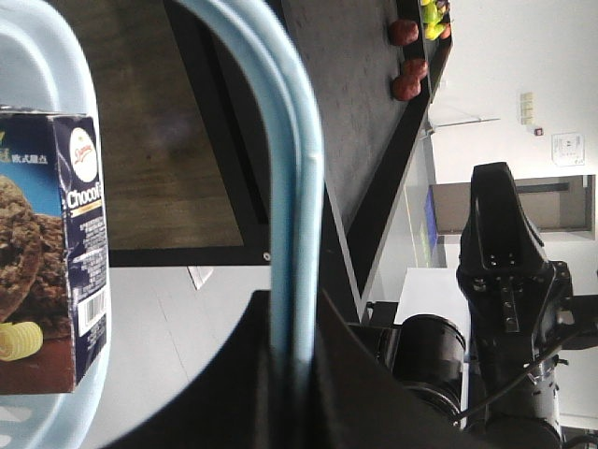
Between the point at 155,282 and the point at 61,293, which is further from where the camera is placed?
the point at 155,282

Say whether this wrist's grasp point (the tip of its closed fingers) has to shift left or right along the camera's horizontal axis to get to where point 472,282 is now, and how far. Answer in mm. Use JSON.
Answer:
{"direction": "right", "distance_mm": 128}

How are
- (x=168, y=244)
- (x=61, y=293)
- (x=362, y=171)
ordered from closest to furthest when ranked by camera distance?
(x=61, y=293) → (x=168, y=244) → (x=362, y=171)

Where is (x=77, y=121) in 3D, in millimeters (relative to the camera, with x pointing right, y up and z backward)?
(-93, 36, -203)

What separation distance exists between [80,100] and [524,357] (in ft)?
1.076

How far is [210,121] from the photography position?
0.637m

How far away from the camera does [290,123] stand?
8.6 cm

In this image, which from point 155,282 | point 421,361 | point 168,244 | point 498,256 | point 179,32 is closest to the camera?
point 498,256

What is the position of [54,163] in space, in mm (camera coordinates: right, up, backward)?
(-96, 17, -190)

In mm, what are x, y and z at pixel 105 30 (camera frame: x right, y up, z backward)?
(-262, 247, -661)

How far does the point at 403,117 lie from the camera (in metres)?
1.411

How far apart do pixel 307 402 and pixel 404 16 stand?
59.43 inches

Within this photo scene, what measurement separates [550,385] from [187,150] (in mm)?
507

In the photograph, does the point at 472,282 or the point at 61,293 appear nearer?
the point at 61,293

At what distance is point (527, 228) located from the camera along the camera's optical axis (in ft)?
1.010

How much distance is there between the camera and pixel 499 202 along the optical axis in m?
0.309

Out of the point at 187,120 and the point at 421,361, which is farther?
the point at 187,120

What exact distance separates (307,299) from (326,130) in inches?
29.78

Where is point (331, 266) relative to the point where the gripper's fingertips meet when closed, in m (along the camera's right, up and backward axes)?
(0.064, -0.065, -0.575)

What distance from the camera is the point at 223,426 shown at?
0.064 m

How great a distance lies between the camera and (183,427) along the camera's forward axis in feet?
0.207

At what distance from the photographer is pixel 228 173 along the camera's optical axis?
2.282ft

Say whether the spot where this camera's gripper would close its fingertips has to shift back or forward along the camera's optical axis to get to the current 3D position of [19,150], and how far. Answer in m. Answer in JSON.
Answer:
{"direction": "forward", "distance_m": 0.067}

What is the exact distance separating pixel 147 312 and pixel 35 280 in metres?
1.325

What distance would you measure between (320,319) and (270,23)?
63mm

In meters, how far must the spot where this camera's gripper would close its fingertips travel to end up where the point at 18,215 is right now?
0.136

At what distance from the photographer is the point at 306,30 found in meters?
0.753
